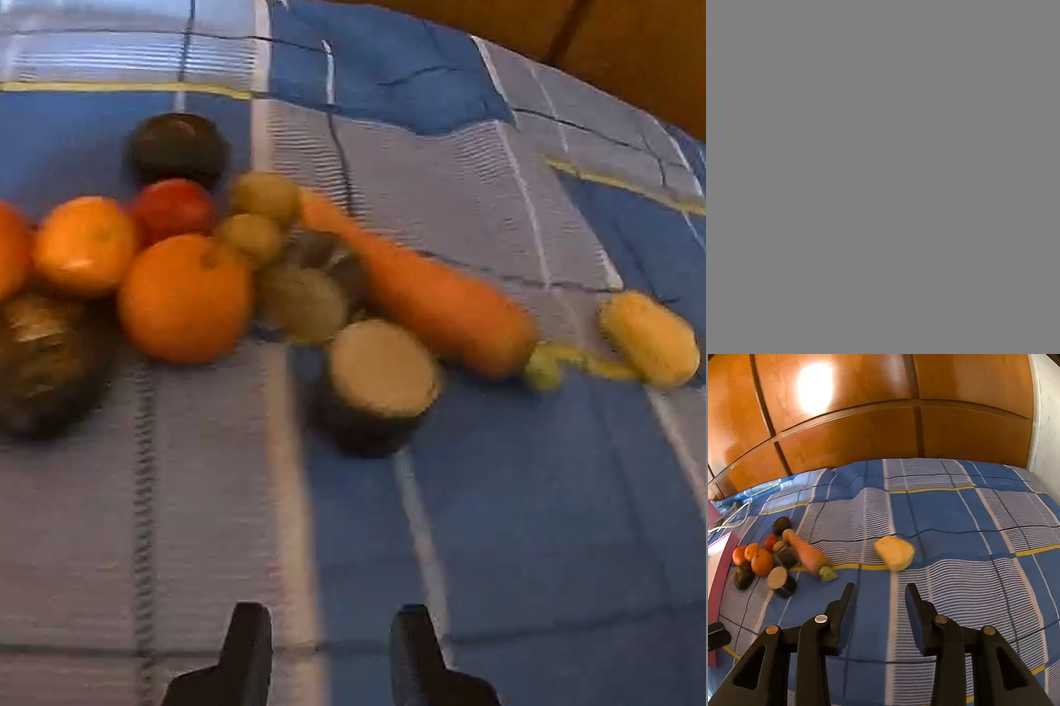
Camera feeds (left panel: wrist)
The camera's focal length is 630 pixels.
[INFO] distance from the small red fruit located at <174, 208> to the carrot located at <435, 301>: 99 mm
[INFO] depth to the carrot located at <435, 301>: 225 mm
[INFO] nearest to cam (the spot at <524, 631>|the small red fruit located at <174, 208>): The spot at <524, 631>
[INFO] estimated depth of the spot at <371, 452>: 192 mm
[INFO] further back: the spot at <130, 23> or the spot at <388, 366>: The spot at <130, 23>
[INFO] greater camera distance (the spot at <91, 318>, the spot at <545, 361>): The spot at <545, 361>
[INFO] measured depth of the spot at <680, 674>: 175 mm
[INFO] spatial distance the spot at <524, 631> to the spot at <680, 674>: 67 mm
